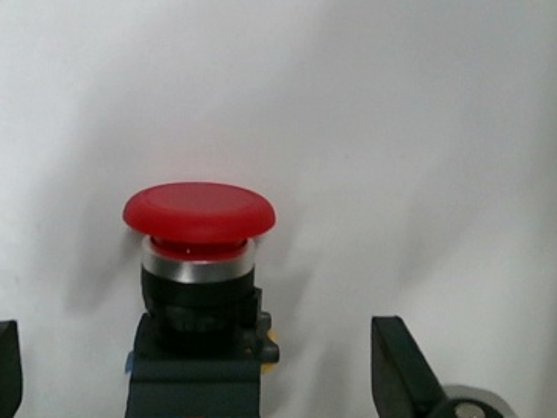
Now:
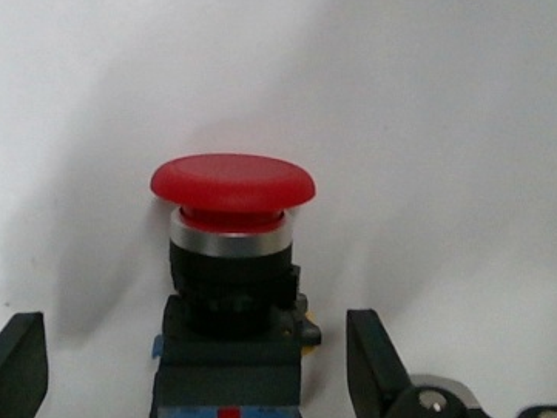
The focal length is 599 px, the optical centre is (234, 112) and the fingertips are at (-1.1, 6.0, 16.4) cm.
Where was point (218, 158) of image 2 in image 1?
[187, 187]
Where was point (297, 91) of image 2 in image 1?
[263, 123]
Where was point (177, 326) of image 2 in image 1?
[147, 343]
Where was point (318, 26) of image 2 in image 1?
[285, 64]
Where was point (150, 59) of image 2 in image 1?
[127, 92]
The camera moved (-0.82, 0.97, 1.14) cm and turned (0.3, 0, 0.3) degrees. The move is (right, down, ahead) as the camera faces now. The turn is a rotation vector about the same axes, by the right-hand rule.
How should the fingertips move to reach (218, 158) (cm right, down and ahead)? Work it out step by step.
In image 1: (187, 187)
Lens distortion: small
Corrected for the turn = (187, 187) rotated by (-0.3, 0, -0.3) degrees = (187, 190)
Shift in y = 190 - 158 = 32 px
Pixels from centre = 190 - 112 = 78 px
Depth = (focal length * move down - pixels from centre * move ahead) / shift = (599 * 0.97 - 78 * 1.14) / 32 = (581.03 - 88.92) / 32 = 492.11 / 32 = 15.4 cm
Right of the camera = (x - centre x) * depth / focal length = (218 - 234) * 15.4 / 599 = -0.4 cm
Down from the camera = (y - centre y) * depth / focal length = (158 - 112) * 15.4 / 599 = 1.2 cm
From the fingertips = (right, down, depth) - fingertips = (-0.4, 1.2, 15.4) - (-1.1, 6.0, 16.4) = (0.7, -4.8, -1.0) cm
Would closing now pinch that exact spot? no
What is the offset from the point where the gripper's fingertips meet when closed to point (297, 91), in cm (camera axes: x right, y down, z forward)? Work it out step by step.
In image 1: (263, 123)
Lens distortion: small
Corrected for the turn = (263, 123) rotated by (-0.3, 0, -0.3) degrees = (263, 126)
Shift in y = 126 - 91 = 35 px
Pixels from centre = 126 - 112 = 14 px
Depth = (focal length * move down - pixels from centre * move ahead) / shift = (599 * 0.97 - 14 * 1.14) / 35 = (581.03 - 15.96) / 35 = 565.07 / 35 = 16.1 cm
Right of the camera = (x - centre x) * depth / focal length = (297 - 234) * 16.1 / 599 = 1.7 cm
Down from the camera = (y - centre y) * depth / focal length = (91 - 112) * 16.1 / 599 = -0.6 cm
From the fingertips = (right, down, depth) - fingertips = (1.7, -0.6, 16.1) - (-1.1, 6.0, 16.4) = (2.8, -6.6, -0.3) cm
Would closing now pinch that exact spot? no
